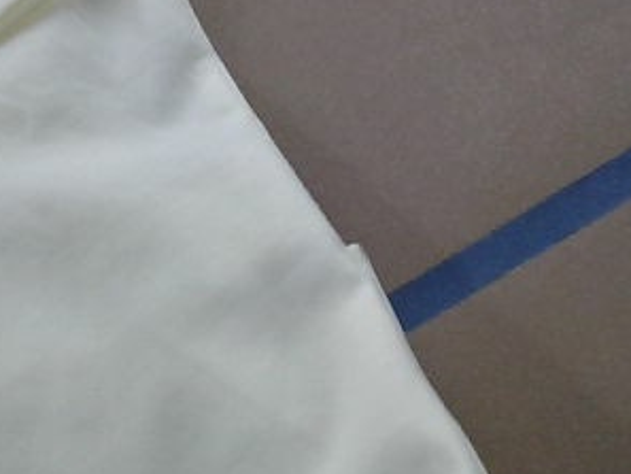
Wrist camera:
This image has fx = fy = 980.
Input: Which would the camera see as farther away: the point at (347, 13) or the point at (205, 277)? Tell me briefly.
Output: The point at (347, 13) is further away.
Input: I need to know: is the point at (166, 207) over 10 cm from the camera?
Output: yes
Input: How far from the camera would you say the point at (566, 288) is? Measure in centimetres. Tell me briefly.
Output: Roughly 23.1 cm.
